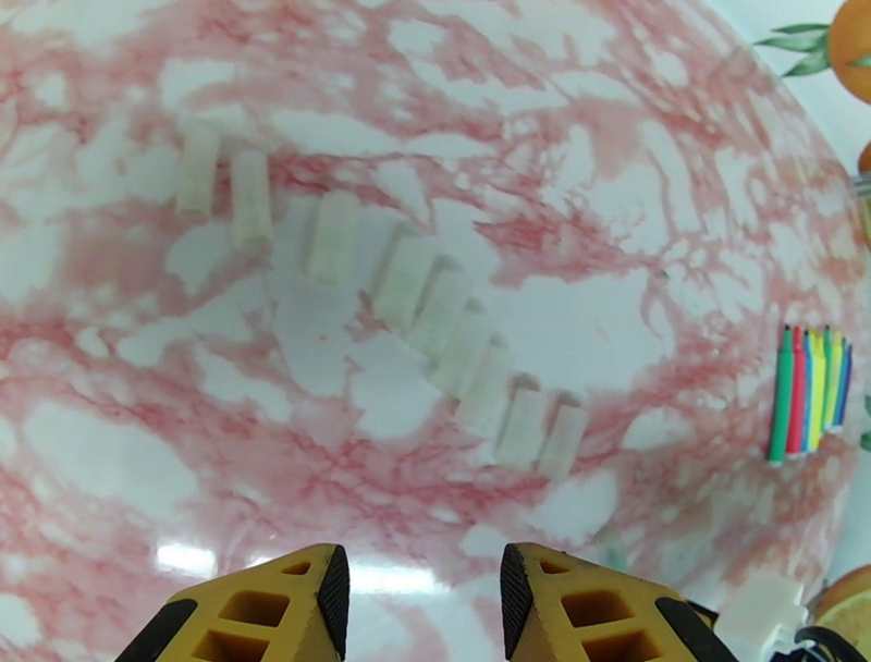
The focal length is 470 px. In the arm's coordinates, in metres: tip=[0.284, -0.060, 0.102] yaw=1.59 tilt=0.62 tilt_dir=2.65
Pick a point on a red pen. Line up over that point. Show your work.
Red pen: at (796, 412)
Where the gripper would land: (350, 467)
Error right in the image ≈ 0.387 m
Error up in the image ≈ -0.007 m, ignoring height (the point only appears above the landing spot because of the viewpoint)
Image right, in the arm's axes = (cos(yaw), sin(yaw)) = (cos(1.59), sin(1.59)) = (-0.019, 1.000)
Image up, in the arm's axes = (-sin(yaw), cos(yaw)) = (-1.000, -0.019)
Move = error right × image right + error up × image up = 0.387 × (-0.019, 1.000) + (-0.007) × (-1.000, -0.019) = (0.000, 0.387) m
Target = tip + move = (0.284, -0.060) + (0.000, 0.387) = (0.284, 0.327) m
Length of the move = √(0.000² + 0.387²) = 0.387 m
Already lined up (within 0.02 m)? 0.387 ≥ 0.02, so no
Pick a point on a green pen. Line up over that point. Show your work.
Green pen: at (784, 357)
Where the gripper would land: (350, 467)
Error right in the image ≈ 0.355 m
Error up in the image ≈ 0.042 m
Image right, in the arm's axes = (cos(yaw), sin(yaw)) = (cos(1.59), sin(1.59)) = (-0.019, 1.000)
Image up, in the arm's axes = (-sin(yaw), cos(yaw)) = (-1.000, -0.019)
Move = error right × image right + error up × image up = 0.355 × (-0.019, 1.000) + 0.042 × (-1.000, -0.019) = (-0.049, 0.354) m
Target = tip + move = (0.284, -0.060) + (-0.049, 0.354) = (0.235, 0.294) m
Length of the move = √((-0.049)² + 0.354²) = 0.357 m
Already lined up (within 0.02 m)? 0.357 ≥ 0.02, so no
